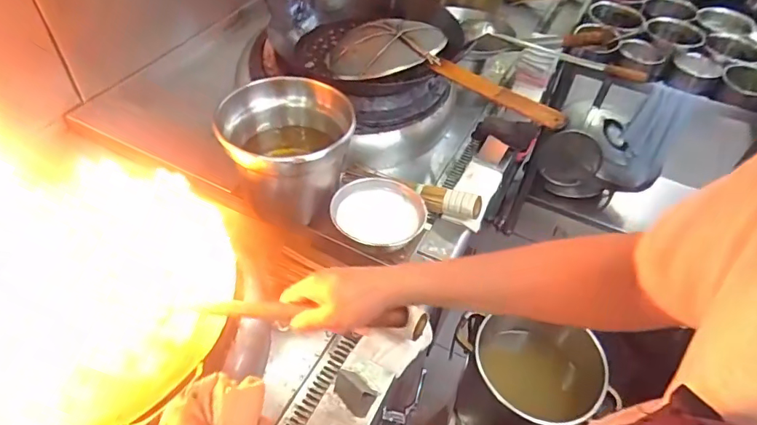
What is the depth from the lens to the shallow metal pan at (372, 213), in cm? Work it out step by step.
Opposite edges: (329, 212), (428, 212)
Real size across the line of sight ≈ 18.0 cm
Apparent size = 428 - 329 = 99 px
Focal length ≈ 490 px
Depth = focal length × real size / apparent size = 490 × 18.0 / 99 = 89.1 cm
